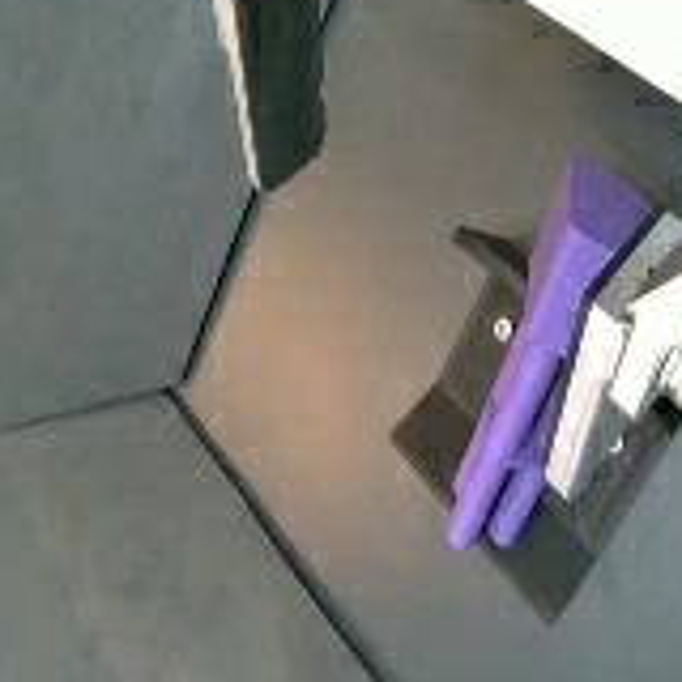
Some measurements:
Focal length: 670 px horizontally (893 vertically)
### In this image, which is closer: the surface at (462, 142) or the surface at (49, 594)?
the surface at (462, 142)

### Give the 3D distance separating the surface at (611, 539) and the surface at (581, 415). In mm, please.
approx. 260 millimetres

### Which is further off, the surface at (351, 100) or the surface at (534, 206)?
the surface at (351, 100)

### Give me the range from the camera to the surface at (581, 415). In mm, please.
approx. 124 millimetres

### Is the surface at (513, 326) less than 700 millimetres from the camera? Return a boolean.
true

### Estimate the camera's range to the surface at (611, 539). In mm, please.
approx. 351 millimetres

